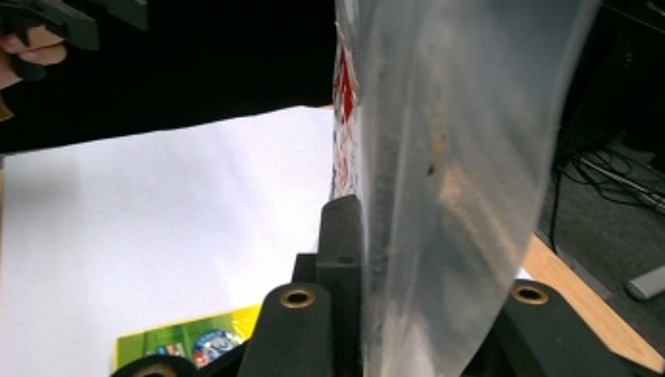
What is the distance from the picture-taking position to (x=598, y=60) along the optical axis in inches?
54.73

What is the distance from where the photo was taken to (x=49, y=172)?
1.701 ft

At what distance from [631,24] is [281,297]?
1.309m

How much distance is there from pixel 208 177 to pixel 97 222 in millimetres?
133

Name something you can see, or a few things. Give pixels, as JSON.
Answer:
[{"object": "pouch", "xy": [444, 162]}]

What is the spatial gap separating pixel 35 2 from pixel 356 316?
34.6 cm

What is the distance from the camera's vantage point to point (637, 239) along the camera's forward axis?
1497mm

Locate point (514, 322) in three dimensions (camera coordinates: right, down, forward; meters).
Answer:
(0.029, 0.021, 0.065)

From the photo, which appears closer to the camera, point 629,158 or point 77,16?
point 77,16

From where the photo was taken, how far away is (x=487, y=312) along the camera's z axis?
6.8cm

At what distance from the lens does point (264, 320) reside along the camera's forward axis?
0.068 m

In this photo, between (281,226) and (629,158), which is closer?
(281,226)

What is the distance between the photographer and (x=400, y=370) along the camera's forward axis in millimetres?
73

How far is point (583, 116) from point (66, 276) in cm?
174.4

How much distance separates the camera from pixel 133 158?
55.0cm

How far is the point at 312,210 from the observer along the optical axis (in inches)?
20.13

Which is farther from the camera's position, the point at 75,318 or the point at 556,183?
the point at 556,183

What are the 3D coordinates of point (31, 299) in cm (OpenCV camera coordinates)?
(-27.8, 10.3, 39.5)
